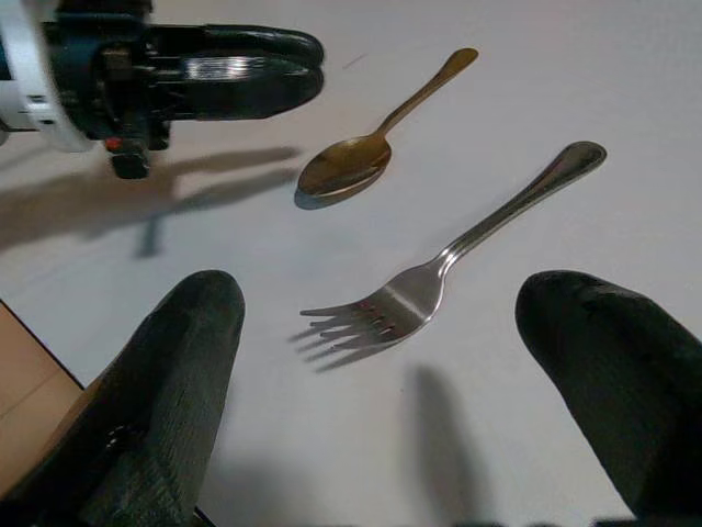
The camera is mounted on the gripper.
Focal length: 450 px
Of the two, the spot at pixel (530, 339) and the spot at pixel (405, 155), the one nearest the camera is the spot at pixel (530, 339).
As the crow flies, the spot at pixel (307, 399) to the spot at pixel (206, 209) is 5.3 inches.
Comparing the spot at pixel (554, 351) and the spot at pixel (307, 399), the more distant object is the spot at pixel (307, 399).
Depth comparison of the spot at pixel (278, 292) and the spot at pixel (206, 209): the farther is the spot at pixel (206, 209).
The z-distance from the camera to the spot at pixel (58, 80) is 6.7 inches.
